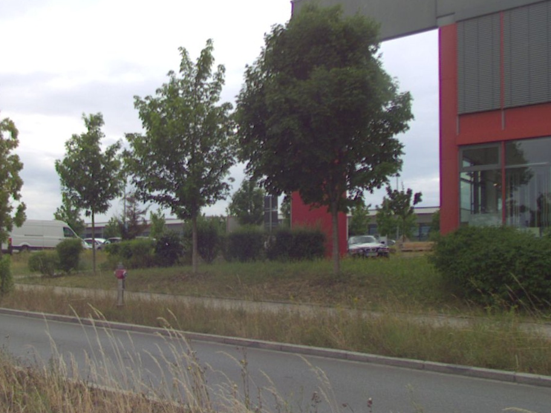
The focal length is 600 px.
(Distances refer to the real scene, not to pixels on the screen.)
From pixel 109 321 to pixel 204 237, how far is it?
14606mm

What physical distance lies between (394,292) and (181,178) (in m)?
7.83

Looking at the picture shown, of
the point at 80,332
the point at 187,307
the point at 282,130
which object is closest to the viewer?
the point at 80,332

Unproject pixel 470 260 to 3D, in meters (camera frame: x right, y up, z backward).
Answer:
(4.31, -1.21, -14.82)

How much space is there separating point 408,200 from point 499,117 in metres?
8.56

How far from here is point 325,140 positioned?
1662 centimetres

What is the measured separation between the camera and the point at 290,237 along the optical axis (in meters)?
25.3

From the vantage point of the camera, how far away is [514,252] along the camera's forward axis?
1438 cm

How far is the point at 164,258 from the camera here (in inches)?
1044

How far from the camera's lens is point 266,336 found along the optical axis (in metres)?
10.3

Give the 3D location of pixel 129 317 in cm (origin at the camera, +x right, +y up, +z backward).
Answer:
(-287, -215, -1160)

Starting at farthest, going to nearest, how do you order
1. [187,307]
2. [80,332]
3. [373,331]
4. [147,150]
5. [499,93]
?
1. [499,93]
2. [147,150]
3. [187,307]
4. [80,332]
5. [373,331]

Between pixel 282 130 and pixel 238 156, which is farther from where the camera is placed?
pixel 238 156

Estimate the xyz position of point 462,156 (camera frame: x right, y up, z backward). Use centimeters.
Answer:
(662, 173, -2394)

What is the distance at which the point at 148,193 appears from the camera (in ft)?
66.6

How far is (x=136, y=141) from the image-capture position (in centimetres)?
1932

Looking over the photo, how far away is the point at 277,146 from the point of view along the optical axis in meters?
17.3

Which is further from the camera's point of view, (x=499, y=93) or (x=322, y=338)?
(x=499, y=93)

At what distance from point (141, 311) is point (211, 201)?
9404 millimetres

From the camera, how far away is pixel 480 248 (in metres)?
15.2

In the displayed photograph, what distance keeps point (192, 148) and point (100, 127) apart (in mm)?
5782

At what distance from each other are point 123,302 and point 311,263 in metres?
11.4

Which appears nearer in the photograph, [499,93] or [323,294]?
[323,294]
